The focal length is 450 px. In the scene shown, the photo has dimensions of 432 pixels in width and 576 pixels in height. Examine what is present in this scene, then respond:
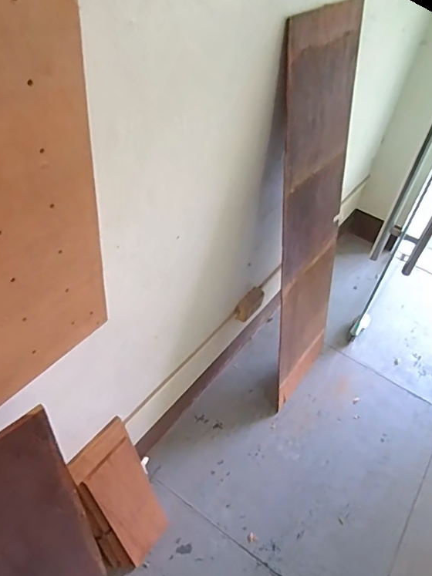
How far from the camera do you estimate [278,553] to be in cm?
136.8

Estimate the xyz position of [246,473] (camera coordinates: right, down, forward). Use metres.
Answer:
(0.106, 0.646, 1.545)

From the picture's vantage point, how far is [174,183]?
90.1 cm

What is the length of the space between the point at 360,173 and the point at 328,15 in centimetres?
123.4

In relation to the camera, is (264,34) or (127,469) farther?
(127,469)

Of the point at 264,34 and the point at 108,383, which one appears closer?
the point at 264,34

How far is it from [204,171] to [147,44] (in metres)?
0.343

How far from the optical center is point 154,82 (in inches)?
27.48

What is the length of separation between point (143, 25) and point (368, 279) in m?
1.936

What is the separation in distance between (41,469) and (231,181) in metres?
0.739

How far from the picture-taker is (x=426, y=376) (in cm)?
191.7

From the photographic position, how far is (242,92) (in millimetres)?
923

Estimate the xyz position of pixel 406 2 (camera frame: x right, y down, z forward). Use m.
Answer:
(0.660, -0.991, 1.553)

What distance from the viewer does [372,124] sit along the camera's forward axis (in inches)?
77.44

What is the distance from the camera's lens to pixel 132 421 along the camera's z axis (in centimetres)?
128.7

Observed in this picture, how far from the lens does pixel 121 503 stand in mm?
1203

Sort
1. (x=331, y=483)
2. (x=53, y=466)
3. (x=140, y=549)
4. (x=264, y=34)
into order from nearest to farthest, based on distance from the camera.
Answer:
(x=53, y=466), (x=264, y=34), (x=140, y=549), (x=331, y=483)

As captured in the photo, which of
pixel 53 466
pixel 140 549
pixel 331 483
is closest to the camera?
pixel 53 466

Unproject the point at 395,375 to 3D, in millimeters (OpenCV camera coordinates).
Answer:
(783, 381, 1926)

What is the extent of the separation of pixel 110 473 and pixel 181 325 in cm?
42.6

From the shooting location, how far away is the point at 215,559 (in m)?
1.337

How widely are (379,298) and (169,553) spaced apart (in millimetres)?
1480

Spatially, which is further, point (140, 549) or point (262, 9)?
point (140, 549)
